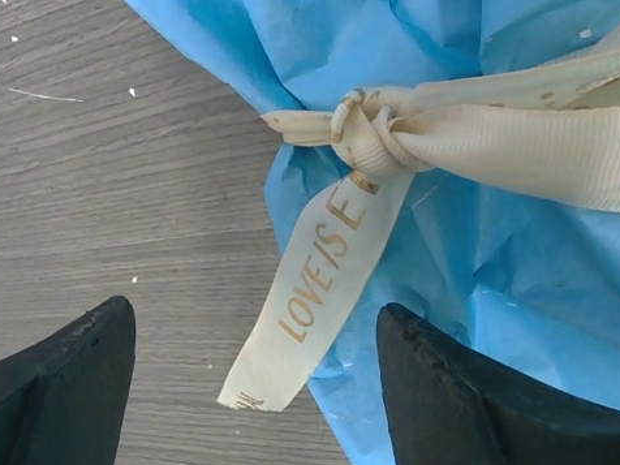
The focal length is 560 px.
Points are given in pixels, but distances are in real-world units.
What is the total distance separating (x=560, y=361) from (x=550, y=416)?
64 millimetres

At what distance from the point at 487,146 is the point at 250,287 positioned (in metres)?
0.119

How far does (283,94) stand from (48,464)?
94mm

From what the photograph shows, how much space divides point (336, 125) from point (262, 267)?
0.093 metres

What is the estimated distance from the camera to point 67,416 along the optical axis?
93 millimetres

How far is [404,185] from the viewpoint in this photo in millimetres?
120

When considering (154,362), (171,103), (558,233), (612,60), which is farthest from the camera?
(154,362)

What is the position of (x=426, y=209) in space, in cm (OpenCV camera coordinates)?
(2.6, -0.5, 12.9)

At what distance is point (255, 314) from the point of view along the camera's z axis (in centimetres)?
20.3

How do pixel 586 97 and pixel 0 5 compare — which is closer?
pixel 586 97

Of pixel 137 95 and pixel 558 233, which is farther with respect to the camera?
pixel 137 95

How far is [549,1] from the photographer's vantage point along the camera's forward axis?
0.095 m

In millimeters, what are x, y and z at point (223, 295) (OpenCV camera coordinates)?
(-32, 23, 205)

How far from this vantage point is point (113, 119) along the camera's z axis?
0.650 ft

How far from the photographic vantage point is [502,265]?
0.135 m

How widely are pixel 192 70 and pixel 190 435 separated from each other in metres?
0.149

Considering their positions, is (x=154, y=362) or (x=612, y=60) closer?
(x=612, y=60)

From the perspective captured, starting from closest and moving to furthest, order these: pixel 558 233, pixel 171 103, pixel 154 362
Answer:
pixel 558 233 < pixel 171 103 < pixel 154 362

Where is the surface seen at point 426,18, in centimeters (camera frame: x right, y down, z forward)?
(2.5, -4.7, 12.7)

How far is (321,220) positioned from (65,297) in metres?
0.152

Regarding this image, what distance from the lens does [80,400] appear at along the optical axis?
0.100 metres

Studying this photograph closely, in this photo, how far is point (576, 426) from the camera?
6.5 cm

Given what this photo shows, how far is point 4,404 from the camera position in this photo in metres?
0.073
